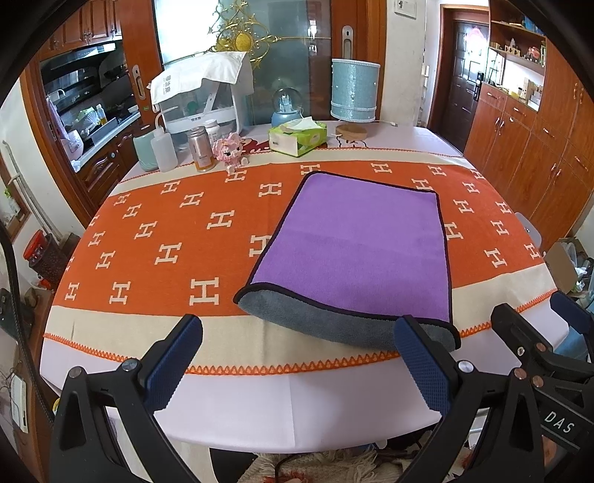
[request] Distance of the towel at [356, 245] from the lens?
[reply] About 34.6 cm.
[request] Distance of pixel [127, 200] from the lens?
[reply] About 48.5 cm.
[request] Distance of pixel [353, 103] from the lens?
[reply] About 51.3 cm.
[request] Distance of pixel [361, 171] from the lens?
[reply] About 49.1 cm.
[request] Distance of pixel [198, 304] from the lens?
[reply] About 29.6 cm.
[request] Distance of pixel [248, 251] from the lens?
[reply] About 35.4 cm.
